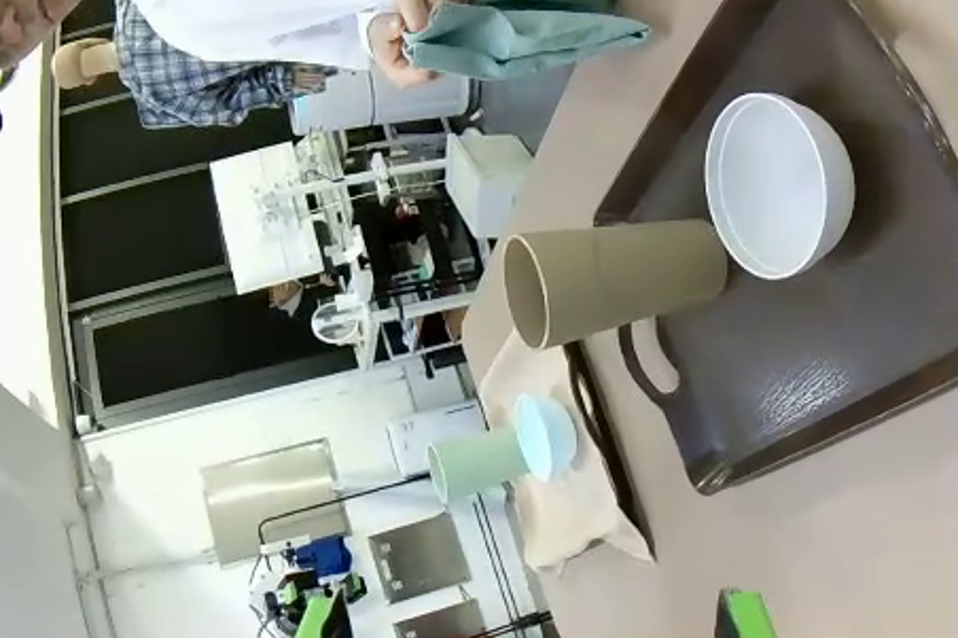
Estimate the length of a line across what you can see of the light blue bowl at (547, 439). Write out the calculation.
Physical span ≈ 9.4 cm
Edges: (534, 396), (558, 470)
Span in the image = √((558 − 534)² + (470 − 396)²) = 78 px
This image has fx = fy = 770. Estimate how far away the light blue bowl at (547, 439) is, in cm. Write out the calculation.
Distance from the camera = focal length × physical span ÷ span in the image = 770 × 9.4 ÷ 78 = 92.8 cm
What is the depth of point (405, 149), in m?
3.449
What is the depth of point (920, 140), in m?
0.373
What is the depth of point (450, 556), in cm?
444.8
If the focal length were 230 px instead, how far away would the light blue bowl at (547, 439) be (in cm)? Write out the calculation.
Distance from the camera = focal length × physical span ÷ span in the image = 230 × 9.4 ÷ 78 = 27.7 cm
